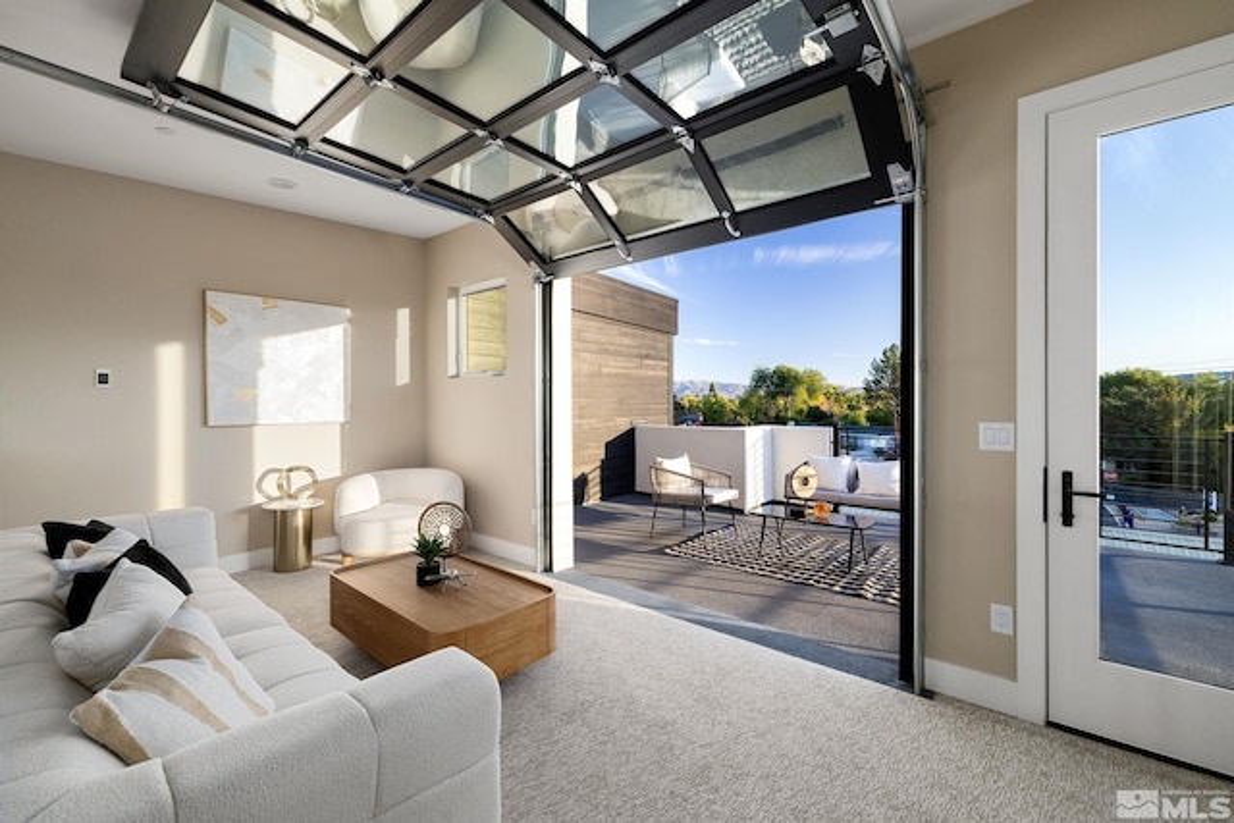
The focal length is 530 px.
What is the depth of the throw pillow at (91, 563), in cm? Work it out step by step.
Endpoints: (55, 596), (131, 532)
True size ≈ 33.5 cm
Size in pixels = √((131 - 55)² + (596 - 532)²) = 99 px
Distance from the camera = focal length · true size / size in pixels = 530 · 33.5 / 99 = 179.3 cm
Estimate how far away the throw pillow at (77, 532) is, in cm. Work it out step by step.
Endpoints: (42, 530), (114, 528)
True size ≈ 29.6 cm
Size in pixels = √((114 - 42)² + (530 - 528)²) = 72 px
Distance from the camera = focal length · true size / size in pixels = 530 · 29.6 / 72 = 217.9 cm
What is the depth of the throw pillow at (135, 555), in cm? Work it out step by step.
Endpoints: (64, 614), (187, 579)
True size ≈ 36.5 cm
Size in pixels = √((187 - 64)² + (614 - 579)²) = 128 px
Distance from the camera = focal length · true size / size in pixels = 530 · 36.5 / 128 = 151.1 cm
